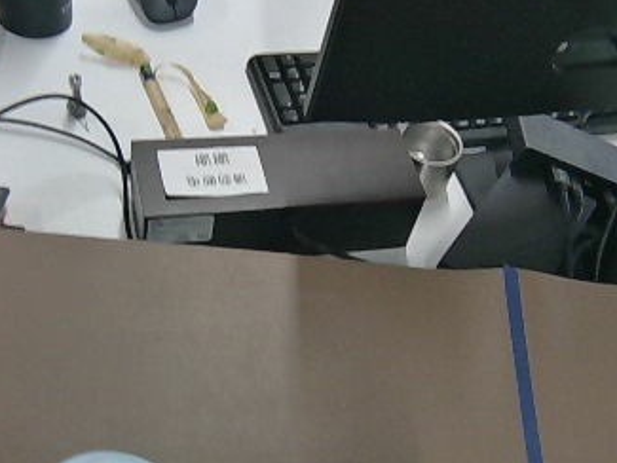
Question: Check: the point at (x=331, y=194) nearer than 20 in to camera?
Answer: no

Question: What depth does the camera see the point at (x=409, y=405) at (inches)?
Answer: It's about 21.3 in away.

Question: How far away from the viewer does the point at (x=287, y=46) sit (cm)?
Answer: 90.4 cm.

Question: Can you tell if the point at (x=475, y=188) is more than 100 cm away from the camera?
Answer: no

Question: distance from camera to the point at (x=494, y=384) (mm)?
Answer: Its depth is about 562 mm.

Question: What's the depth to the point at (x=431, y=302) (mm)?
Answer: The point at (x=431, y=302) sits about 594 mm away.

